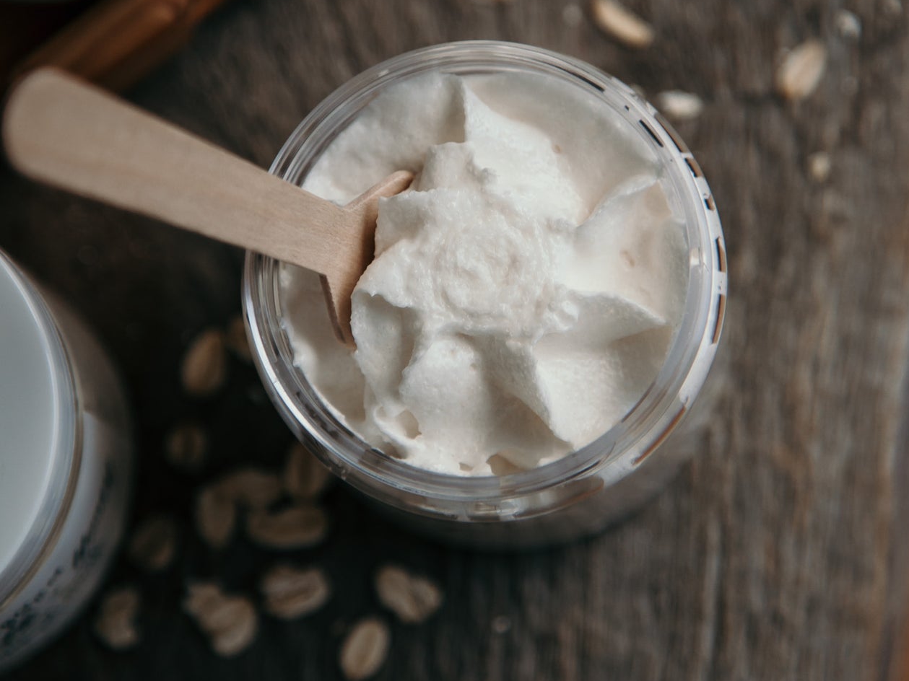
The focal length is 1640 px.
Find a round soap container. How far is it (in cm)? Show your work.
Position in the image: (576, 473)
Edge pixels: (466, 42), (544, 542)
Size in pixels = sqrt((544 - 466)**2 + (542 - 42)**2) = 506 px
Real size ~ 8.5 cm
Distance = focal length * real size / size in pixels = 1640 * 8.5 / 506 = 27.5 cm
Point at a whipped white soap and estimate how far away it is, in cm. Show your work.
Position in the image: (496, 275)
Edge pixels: (431, 466), (557, 81)
Size in pixels = sqrt((557 - 431)**2 + (466 - 81)**2) = 405 px
Real size ~ 6.8 cm
Distance = focal length * real size / size in pixels = 1640 * 6.8 / 405 = 27.5 cm
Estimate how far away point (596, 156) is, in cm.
28.3
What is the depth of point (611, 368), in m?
0.28
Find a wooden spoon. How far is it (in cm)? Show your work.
Position in the image: (189, 183)
Edge pixels: (6, 106), (372, 257)
Size in pixels = sqrt((372 - 6)**2 + (257 - 106)**2) = 396 px
Real size ~ 5.6 cm
Distance = focal length * real size / size in pixels = 1640 * 5.6 / 396 = 23.2 cm
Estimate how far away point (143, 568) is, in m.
0.34
